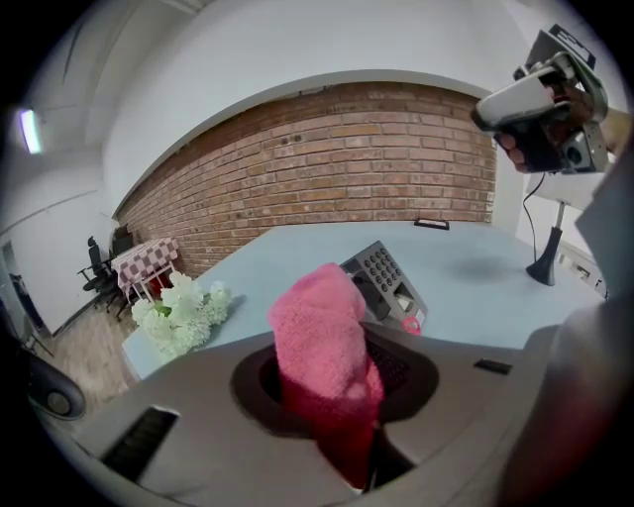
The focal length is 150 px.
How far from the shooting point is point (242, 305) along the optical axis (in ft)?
0.857

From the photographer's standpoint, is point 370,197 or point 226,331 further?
point 370,197

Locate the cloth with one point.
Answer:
(324, 342)

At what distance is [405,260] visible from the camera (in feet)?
1.154

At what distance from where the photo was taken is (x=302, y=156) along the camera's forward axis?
0.647 meters

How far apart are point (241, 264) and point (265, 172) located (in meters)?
0.540

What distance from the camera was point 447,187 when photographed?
1.864 ft

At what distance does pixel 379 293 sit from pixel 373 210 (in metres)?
0.609

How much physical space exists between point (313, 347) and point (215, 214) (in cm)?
112.5

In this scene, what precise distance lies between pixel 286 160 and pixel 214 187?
1.756 ft

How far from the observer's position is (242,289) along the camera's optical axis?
1.009 ft

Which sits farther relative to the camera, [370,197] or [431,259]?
[370,197]

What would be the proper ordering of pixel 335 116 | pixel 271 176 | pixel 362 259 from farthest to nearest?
pixel 271 176, pixel 335 116, pixel 362 259

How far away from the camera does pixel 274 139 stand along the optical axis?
62.7 cm

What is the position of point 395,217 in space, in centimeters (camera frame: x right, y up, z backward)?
(34.9, 15.9, -68.1)

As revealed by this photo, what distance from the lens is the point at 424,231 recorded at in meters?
0.526

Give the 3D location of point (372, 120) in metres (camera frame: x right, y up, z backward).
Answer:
(0.216, 0.577, -0.521)

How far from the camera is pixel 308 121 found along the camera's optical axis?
56.9 cm
